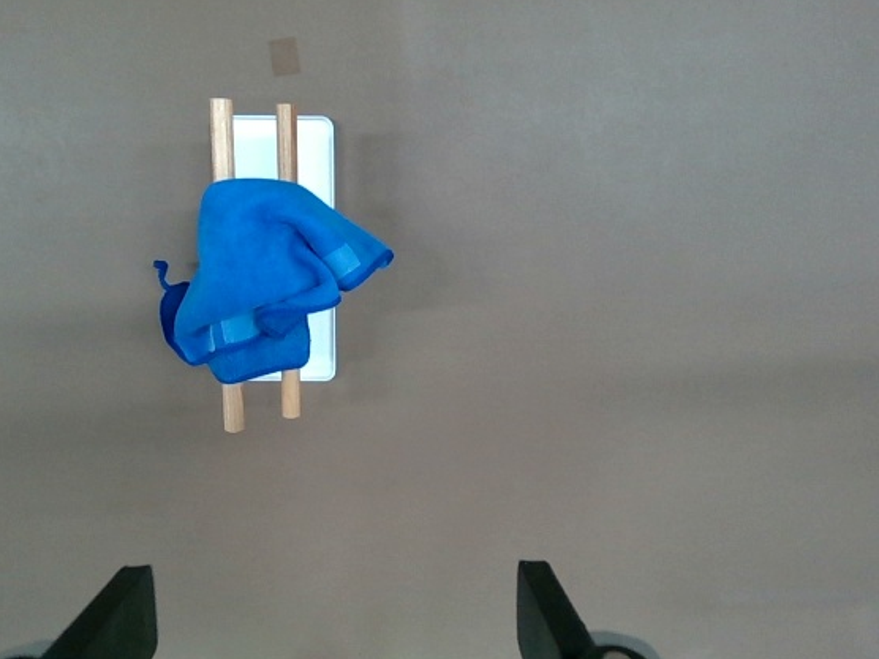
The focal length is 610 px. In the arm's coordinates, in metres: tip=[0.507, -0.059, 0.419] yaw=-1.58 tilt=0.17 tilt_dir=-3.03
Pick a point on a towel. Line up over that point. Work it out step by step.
Towel: pixel (280, 253)
Where the gripper would land: (356, 294)
Offset right in the picture ≈ -0.048 m
Offset up in the picture ≈ 0.057 m
Picture right, in the arm's axes = (cos(yaw), sin(yaw)) = (cos(-1.58), sin(-1.58)) = (-0.009, -1.000)
Picture up, in the arm's axes = (-sin(yaw), cos(yaw)) = (1.000, -0.009)
Move = offset right · picture right + offset up · picture up = -0.048 · (-0.009, -1.000) + 0.057 · (1.000, -0.009) = (0.057, 0.047) m
Goal = tip + move = (0.507, -0.059) + (0.057, 0.047) = (0.564, -0.012) m
Distance to move = √(0.057² + 0.047²) = 0.074 m
Lined up to begin with (within 0.02 m)? 0.074 ≥ 0.02, so no
